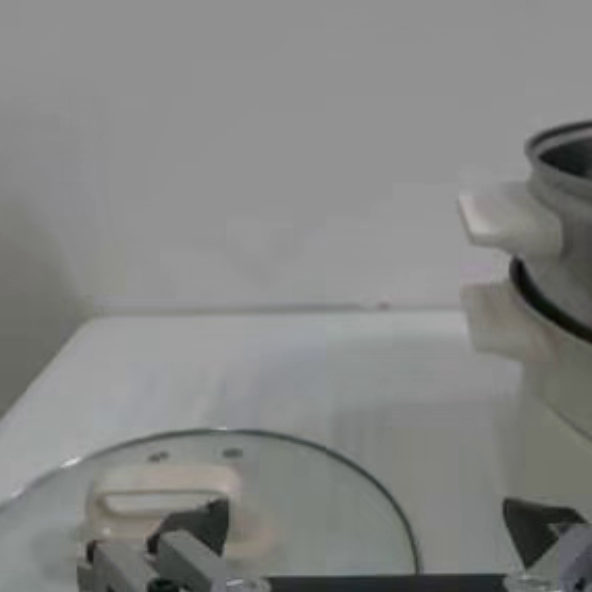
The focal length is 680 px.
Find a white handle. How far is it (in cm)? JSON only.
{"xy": [514, 227], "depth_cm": 33.8}
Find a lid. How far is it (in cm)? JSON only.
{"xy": [318, 524], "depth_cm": 43.2}
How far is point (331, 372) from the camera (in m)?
0.615
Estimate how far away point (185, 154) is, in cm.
67.1
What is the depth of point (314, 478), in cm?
47.1
